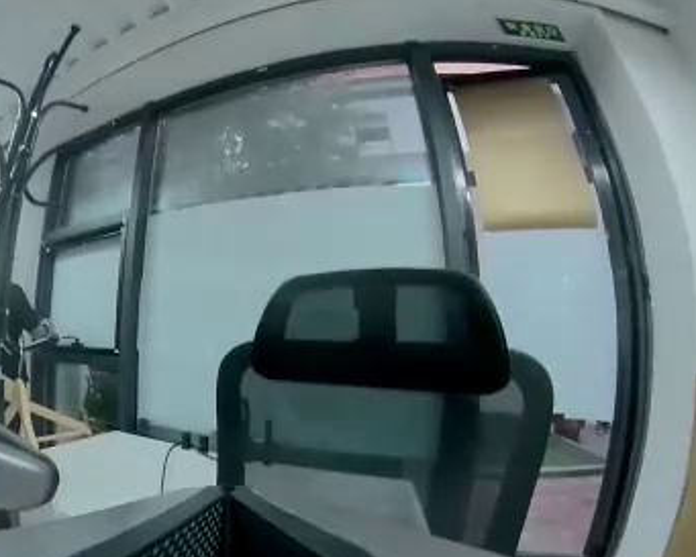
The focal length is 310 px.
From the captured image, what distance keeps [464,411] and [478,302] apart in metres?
0.149

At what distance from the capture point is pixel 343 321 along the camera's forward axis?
0.453 meters

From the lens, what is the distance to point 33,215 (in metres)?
1.464

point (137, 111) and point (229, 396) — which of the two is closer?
point (229, 396)

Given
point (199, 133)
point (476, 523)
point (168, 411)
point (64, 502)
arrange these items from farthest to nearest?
point (199, 133)
point (168, 411)
point (64, 502)
point (476, 523)

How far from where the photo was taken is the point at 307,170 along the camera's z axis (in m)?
1.553

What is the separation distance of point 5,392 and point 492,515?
86.3 centimetres

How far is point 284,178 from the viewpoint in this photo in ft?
5.085

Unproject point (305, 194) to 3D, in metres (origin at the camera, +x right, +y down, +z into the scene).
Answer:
(-0.193, -0.409, 1.520)

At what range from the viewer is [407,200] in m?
1.479

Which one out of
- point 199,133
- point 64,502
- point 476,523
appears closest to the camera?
point 476,523

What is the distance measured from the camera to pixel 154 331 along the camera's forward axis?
140.2 cm

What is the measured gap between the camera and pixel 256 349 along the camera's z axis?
436 mm

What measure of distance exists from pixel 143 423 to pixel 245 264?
1.059 m

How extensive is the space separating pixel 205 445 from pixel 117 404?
2.317 feet

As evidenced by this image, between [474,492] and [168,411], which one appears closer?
[474,492]

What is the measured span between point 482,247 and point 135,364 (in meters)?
1.810

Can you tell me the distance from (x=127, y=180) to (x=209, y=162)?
23.46 inches

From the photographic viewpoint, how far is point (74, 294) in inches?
58.16

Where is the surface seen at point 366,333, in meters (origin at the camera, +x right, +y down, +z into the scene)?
(0.027, 0.077, 0.445)

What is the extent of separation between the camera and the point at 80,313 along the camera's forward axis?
144.4 cm

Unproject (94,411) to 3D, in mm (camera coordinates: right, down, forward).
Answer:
(-1489, 768, 1299)

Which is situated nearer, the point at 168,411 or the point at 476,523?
the point at 476,523
